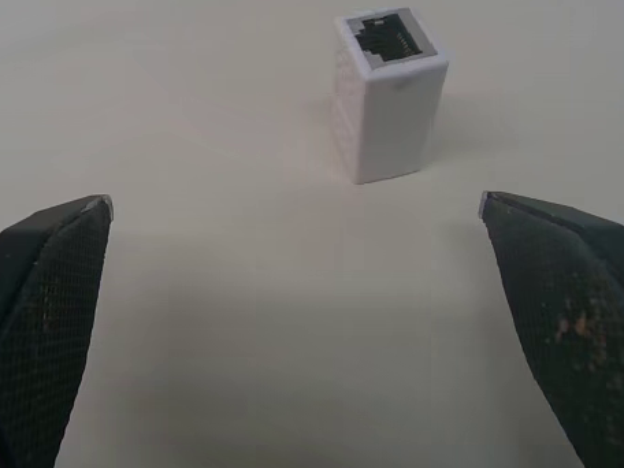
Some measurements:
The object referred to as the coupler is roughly 3.9 centimetres long.
